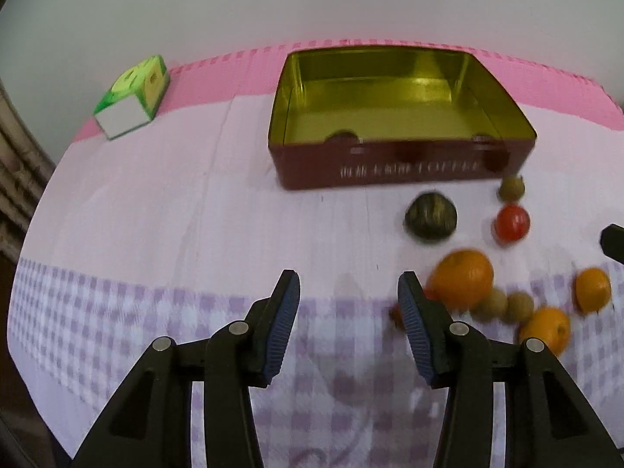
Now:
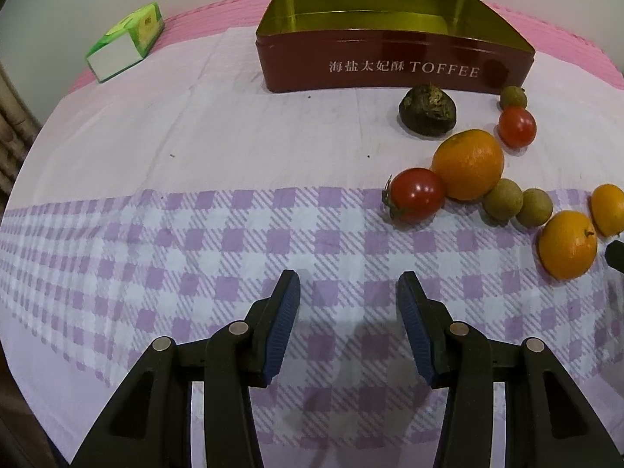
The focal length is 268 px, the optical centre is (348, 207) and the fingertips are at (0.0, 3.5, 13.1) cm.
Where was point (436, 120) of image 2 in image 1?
[438, 231]
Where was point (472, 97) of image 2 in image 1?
[473, 189]
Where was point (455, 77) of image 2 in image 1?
[459, 171]
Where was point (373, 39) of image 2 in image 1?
[381, 148]
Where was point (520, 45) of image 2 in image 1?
[521, 131]
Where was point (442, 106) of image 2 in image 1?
[444, 220]
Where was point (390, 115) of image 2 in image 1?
[397, 222]
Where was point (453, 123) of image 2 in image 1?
[453, 229]
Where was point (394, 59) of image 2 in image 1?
[401, 162]
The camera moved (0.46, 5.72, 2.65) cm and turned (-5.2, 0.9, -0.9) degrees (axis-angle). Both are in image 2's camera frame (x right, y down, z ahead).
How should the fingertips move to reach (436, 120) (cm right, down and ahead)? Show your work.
Match in image 1: (438, 231)
Lens distortion: too large to triangulate
Estimated depth ~ 15.8 cm
Right of the camera ~ 5.6 cm
Down from the camera ~ -5.5 cm
From the fingertips = (right, down, depth) - fingertips = (5.6, -5.5, 15.8) - (0.0, 3.5, 13.1) = (5.6, -9.0, 2.7) cm
Between the fingers? no
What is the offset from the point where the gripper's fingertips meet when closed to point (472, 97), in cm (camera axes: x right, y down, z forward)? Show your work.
Match in image 1: (473, 189)
Lens distortion: too large to triangulate
Estimated depth ~ 19.6 cm
Right of the camera ~ 10.5 cm
Down from the camera ~ -9.3 cm
From the fingertips = (right, down, depth) - fingertips = (10.5, -9.3, 19.6) - (0.0, 3.5, 13.1) = (10.5, -12.8, 6.5) cm
Between the fingers? no
